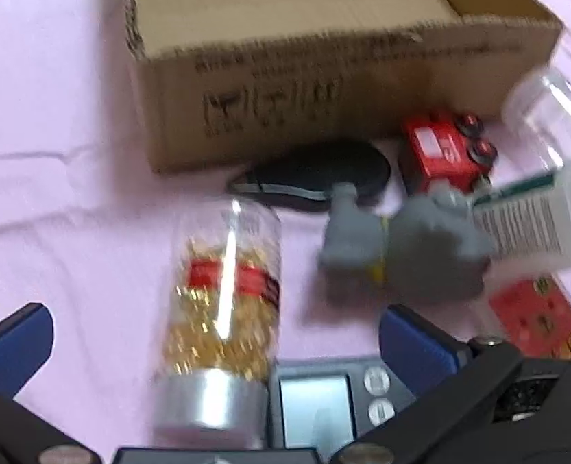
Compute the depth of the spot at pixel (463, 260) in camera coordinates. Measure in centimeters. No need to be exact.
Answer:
19 cm
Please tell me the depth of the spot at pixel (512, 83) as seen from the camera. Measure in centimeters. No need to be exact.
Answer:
28 cm
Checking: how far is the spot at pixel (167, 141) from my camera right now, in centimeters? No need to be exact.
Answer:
23 cm
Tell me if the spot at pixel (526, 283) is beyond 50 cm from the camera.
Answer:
no
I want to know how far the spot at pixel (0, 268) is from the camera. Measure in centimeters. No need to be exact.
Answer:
21 cm
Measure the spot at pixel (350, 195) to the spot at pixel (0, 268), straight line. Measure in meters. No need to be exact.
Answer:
0.16 m
